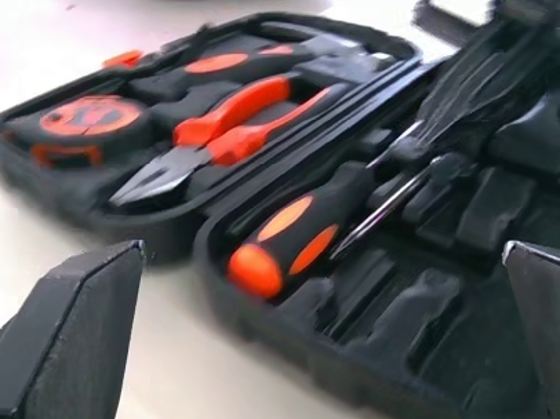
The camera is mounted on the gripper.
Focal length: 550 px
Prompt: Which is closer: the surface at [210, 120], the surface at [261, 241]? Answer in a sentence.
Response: That would be the surface at [261, 241].

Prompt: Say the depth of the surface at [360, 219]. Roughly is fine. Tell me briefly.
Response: Approximately 219 mm.

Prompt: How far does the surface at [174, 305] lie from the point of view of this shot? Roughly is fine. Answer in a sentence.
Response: That's 211 mm.

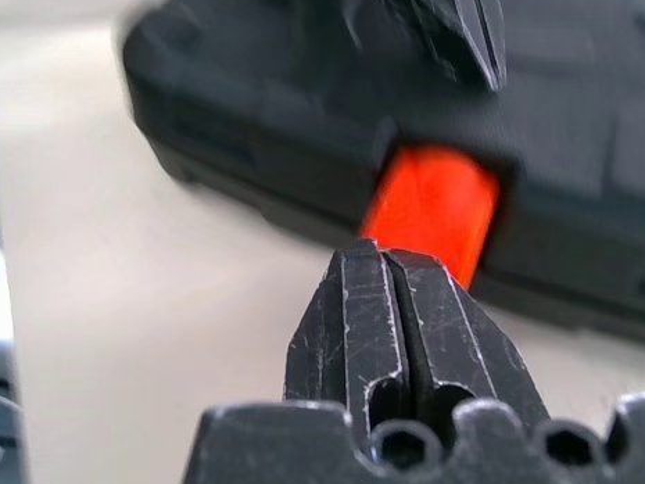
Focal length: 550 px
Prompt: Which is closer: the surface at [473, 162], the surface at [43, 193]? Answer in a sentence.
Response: That would be the surface at [473, 162].

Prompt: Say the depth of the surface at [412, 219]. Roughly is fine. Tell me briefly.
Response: Approximately 142 mm.

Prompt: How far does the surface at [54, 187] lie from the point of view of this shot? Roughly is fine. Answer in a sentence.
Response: That's 233 mm.

